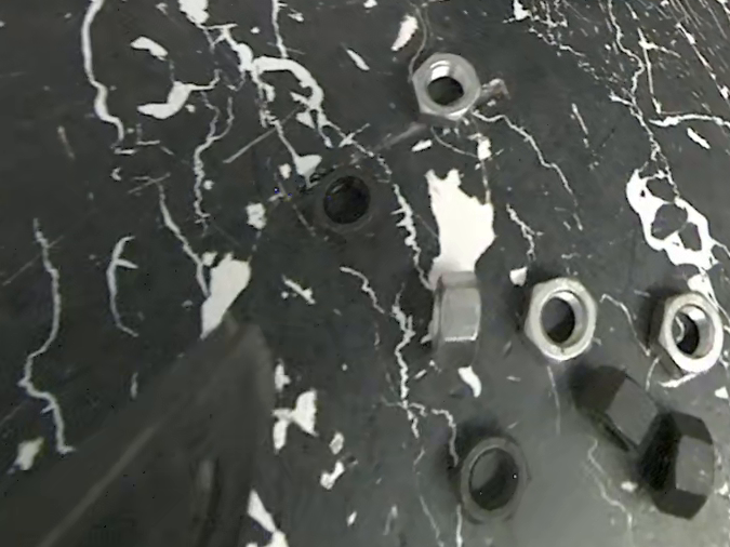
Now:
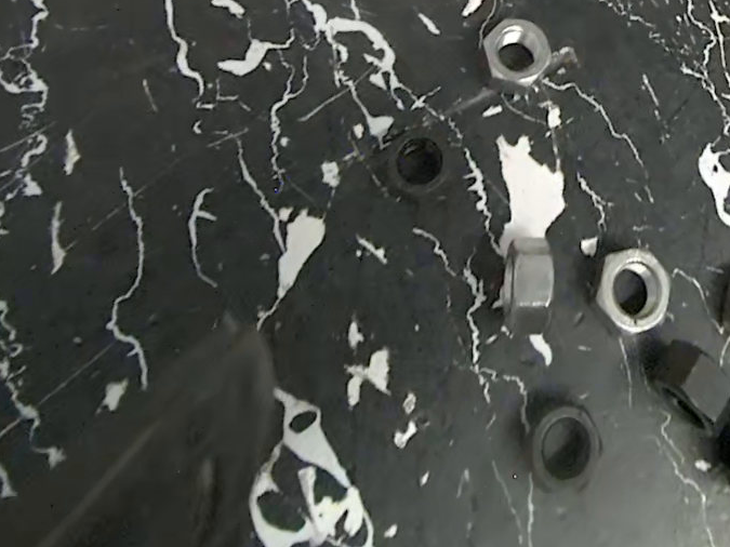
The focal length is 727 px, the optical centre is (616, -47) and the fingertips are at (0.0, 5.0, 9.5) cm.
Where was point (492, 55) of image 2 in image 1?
[421, 90]
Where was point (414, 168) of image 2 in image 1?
[341, 206]
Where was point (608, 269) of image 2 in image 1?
[536, 299]
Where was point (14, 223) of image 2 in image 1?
out of view
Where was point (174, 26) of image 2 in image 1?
[92, 70]
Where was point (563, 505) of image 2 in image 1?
[492, 535]
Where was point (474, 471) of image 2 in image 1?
[402, 508]
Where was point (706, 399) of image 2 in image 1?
[630, 422]
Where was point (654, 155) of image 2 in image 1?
[583, 183]
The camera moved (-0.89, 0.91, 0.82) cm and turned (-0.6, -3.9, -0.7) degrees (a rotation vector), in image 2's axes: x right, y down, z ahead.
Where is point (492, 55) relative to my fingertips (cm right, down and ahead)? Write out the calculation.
Same point in image 1: (421, 90)
Lens distortion: small, but non-square pixels can throw off triangulation
Depth by eye ≈ 26.0 cm
Right of the camera ≈ -4.4 cm
Down from the camera ≈ 3.4 cm
From the fingertips = (right, down, depth) - fingertips = (-4.4, 3.4, 26.0) - (0.0, 5.0, 9.5) = (-4.4, -1.6, 16.5) cm
Between the fingers? no
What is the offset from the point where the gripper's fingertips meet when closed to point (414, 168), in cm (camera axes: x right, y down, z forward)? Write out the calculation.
Same point in image 1: (341, 206)
Lens distortion: small, but non-square pixels can throw off triangulation
Depth by eye ≈ 24.5 cm
Right of the camera ≈ -6.8 cm
Down from the camera ≈ 6.8 cm
From the fingertips = (right, down, depth) - fingertips = (-6.8, 6.8, 24.5) - (0.0, 5.0, 9.5) = (-6.8, 1.8, 15.0) cm
Between the fingers? no
